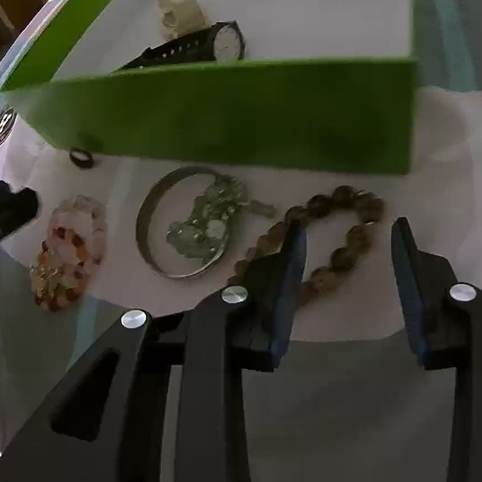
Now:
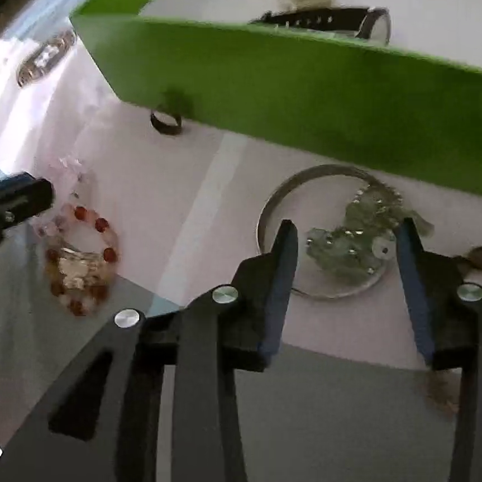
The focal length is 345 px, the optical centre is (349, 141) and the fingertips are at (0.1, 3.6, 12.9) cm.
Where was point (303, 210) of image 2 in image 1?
[171, 208]
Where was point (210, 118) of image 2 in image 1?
[113, 149]
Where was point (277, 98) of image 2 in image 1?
[152, 123]
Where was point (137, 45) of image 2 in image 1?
[52, 105]
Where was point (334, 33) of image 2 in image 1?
[185, 60]
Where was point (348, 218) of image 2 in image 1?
[195, 208]
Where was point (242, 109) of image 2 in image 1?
[131, 137]
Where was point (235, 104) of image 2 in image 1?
[126, 134]
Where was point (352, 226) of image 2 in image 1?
[196, 215]
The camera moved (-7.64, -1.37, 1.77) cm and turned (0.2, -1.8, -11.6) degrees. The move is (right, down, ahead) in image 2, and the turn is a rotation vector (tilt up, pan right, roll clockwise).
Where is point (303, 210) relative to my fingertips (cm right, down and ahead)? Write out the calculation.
Match in image 1: (171, 208)
Lens distortion: too large to triangulate
Estimated depth ~ 15.3 cm
Right of the camera = (x - centre x) * depth / focal length = (303 - 349) * 15.3 / 345 = -2.0 cm
Down from the camera = (y - centre y) * depth / focal length = (210 - 141) * 15.3 / 345 = 3.1 cm
From the fingertips = (right, down, depth) - fingertips = (-2.0, 3.1, 15.3) - (0.1, 3.6, 12.9) = (-2.1, -0.5, 2.4) cm
If I closed now, would that point be between the fingertips? no
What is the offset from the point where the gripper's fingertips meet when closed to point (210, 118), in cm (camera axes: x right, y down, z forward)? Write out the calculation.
Match in image 1: (113, 149)
Lens distortion: too large to triangulate
Estimated depth ~ 17.3 cm
Right of the camera ~ -7.4 cm
Down from the camera ~ -1.3 cm
From the fingertips = (right, down, depth) - fingertips = (-7.4, -1.3, 17.3) - (0.1, 3.6, 12.9) = (-7.5, -4.9, 4.4) cm
If I closed now, would that point be between the fingertips? no
